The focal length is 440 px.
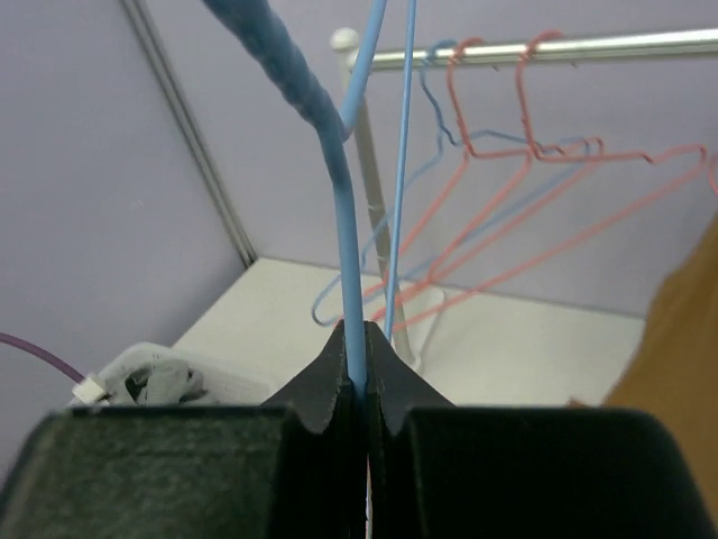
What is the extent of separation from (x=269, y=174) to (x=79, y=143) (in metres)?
0.343

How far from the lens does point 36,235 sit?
71.8 cm

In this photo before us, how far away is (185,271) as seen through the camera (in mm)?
997

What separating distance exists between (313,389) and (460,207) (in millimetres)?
715

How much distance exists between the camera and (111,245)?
833mm

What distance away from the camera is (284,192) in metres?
0.943

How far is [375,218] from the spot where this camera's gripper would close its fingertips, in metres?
0.416

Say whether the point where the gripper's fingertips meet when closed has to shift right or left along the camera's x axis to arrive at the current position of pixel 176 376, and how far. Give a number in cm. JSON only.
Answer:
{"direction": "left", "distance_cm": 27.7}

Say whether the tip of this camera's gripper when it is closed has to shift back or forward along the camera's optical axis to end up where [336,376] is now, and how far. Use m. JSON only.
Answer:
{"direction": "back", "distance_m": 0.053}

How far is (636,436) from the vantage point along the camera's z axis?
0.032 metres

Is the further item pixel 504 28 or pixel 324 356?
pixel 504 28

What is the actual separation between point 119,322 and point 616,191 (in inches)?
35.98

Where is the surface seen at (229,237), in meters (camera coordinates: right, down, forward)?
(-0.334, -0.092, 1.095)

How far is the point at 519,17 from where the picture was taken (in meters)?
0.534

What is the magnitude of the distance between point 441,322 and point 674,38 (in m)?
0.596

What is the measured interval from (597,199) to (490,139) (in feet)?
0.593

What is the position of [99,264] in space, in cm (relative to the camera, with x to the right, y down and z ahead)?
(-49.6, -1.9, 81.8)

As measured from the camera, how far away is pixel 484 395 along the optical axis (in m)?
0.690

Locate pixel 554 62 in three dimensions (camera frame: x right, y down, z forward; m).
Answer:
(0.152, -0.168, 0.346)

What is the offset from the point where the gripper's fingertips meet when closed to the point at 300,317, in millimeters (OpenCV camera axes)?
(-131, 71, 776)

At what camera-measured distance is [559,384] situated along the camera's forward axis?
0.677 meters

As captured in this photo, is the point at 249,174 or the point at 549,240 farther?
the point at 249,174

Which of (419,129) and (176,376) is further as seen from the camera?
(419,129)

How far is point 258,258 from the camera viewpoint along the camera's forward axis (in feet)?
3.725

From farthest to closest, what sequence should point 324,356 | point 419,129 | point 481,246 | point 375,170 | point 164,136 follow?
1. point 164,136
2. point 481,246
3. point 419,129
4. point 375,170
5. point 324,356

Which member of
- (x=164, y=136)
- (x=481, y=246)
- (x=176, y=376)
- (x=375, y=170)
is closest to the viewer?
(x=375, y=170)

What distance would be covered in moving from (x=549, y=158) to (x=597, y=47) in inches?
12.60
